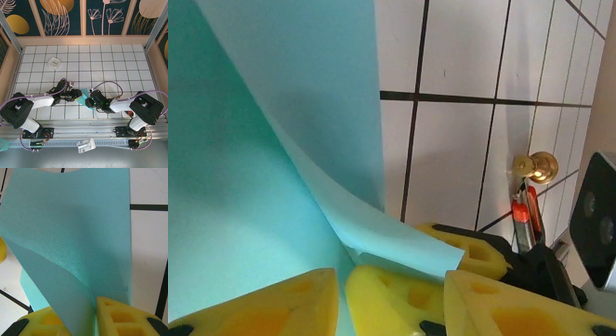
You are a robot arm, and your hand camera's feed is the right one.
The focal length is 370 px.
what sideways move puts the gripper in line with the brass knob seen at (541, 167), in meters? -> right by 0.135
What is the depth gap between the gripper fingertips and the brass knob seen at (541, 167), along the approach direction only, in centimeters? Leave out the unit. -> 21.5
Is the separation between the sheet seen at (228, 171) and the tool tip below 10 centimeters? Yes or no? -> Yes.
